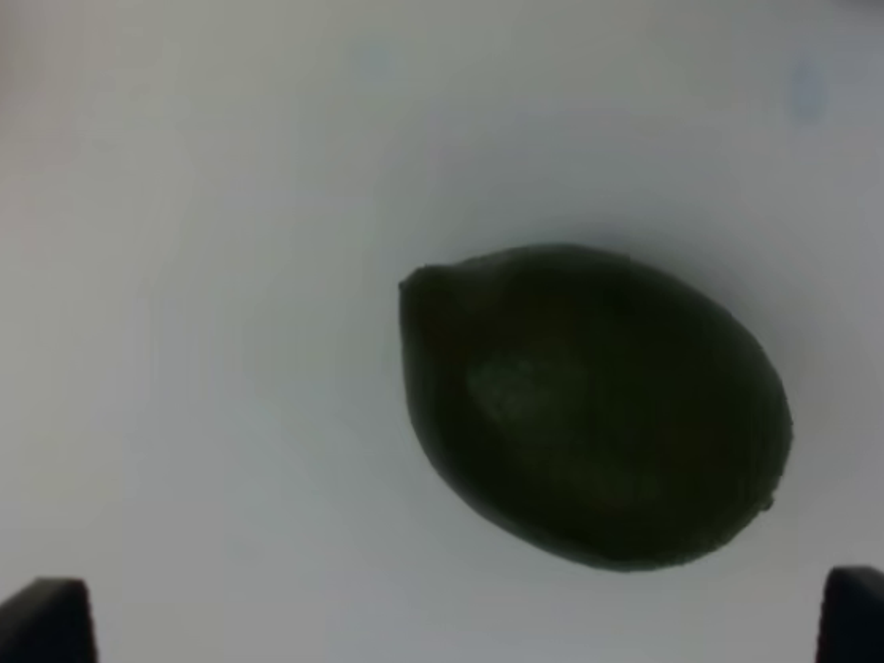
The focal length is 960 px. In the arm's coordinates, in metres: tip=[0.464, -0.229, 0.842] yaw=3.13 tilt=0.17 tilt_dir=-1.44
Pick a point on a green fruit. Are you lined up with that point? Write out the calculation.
Green fruit: pixel (594, 406)
Where the gripper would land: (440, 448)
Gap right in the image: about 0.027 m
Gap up in the image: about 0.011 m
Image right, in the arm's axes = (cos(yaw), sin(yaw)) = (cos(3.13), sin(3.13)) = (-1.000, 0.012)
Image up, in the arm's axes = (-sin(yaw), cos(yaw)) = (-0.012, -1.000)
Move = gap right * image right + gap up * image up = 0.027 * (-1.000, 0.012) + 0.011 * (-0.012, -1.000) = (-0.027, -0.011) m
Goal = tip + move = (0.464, -0.229) + (-0.027, -0.011) = (0.437, -0.240) m
Distance to move = sqrt((-0.027)^2 + (-0.011)^2) = 0.029 m
Lined up (within 0.02 m)? 0.029 >= 0.02, so no
